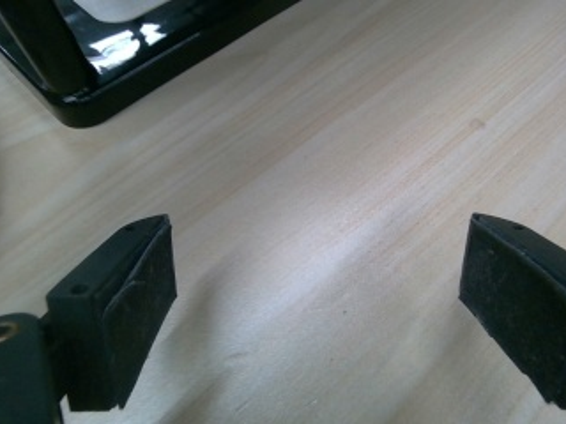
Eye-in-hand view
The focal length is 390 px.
the depth at the point at x=404, y=352, in m?
Answer:
0.111 m or so.
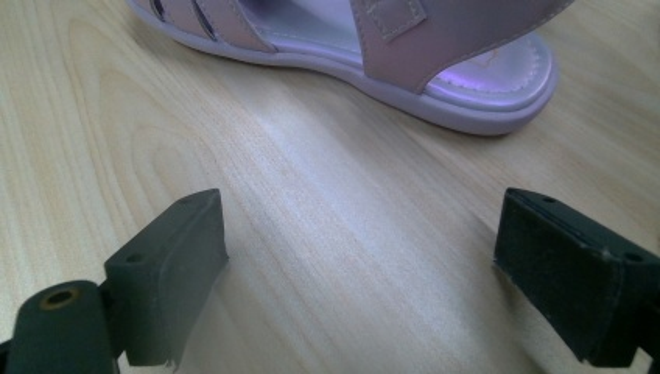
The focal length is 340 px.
the depth at the point at x=486, y=150, in m?
Answer:
0.119 m or so.
